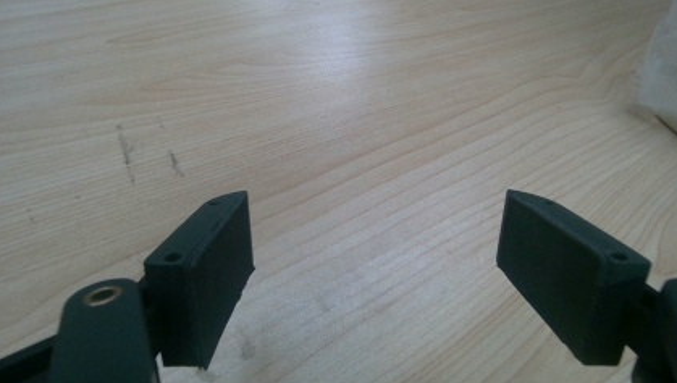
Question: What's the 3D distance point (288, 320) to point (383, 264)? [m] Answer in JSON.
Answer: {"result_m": 0.050}

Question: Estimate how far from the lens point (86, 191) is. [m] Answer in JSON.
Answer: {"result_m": 0.169}

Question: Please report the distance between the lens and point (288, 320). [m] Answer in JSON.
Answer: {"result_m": 0.147}

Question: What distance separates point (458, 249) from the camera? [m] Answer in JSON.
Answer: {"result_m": 0.174}

